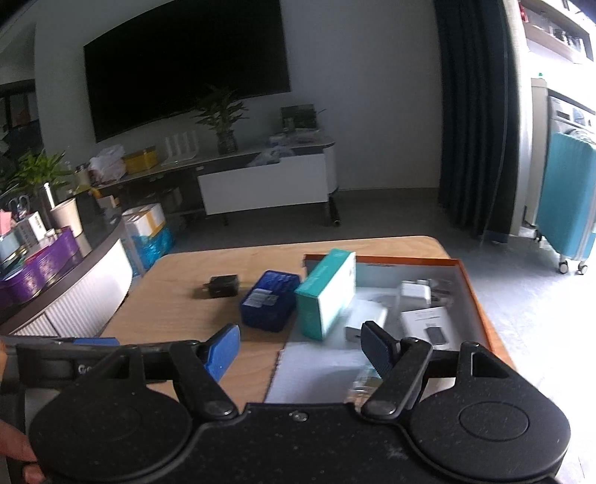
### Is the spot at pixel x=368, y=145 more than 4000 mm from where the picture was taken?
Nope

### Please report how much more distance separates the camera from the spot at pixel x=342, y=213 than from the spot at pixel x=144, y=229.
322 mm

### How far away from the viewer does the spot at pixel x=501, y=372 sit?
64 mm

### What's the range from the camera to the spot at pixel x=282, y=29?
1092 mm

